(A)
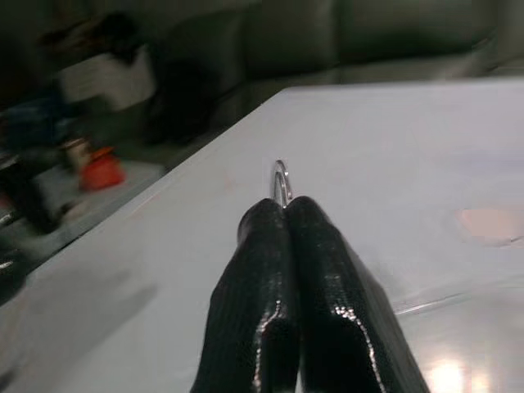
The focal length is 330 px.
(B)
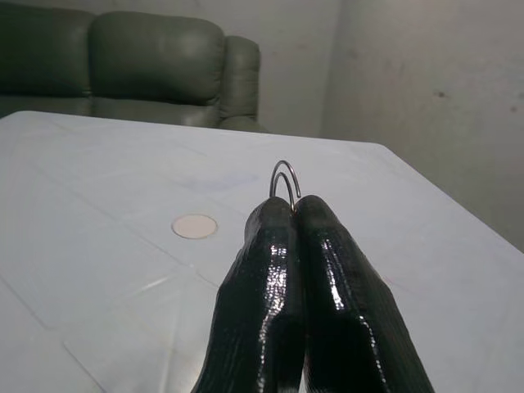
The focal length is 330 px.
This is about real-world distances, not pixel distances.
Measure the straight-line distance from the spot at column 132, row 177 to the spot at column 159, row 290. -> 0.230 m.
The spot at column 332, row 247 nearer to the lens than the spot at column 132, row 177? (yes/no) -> Yes.
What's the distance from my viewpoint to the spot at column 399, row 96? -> 0.913 m.
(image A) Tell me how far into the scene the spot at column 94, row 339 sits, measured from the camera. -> 0.227 m.
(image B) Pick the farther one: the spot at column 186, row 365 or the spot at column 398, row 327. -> The spot at column 186, row 365.
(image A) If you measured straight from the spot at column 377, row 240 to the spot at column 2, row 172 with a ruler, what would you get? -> 0.986 m.
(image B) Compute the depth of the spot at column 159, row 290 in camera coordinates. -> 0.265 m.
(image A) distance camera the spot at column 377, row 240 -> 0.259 m.
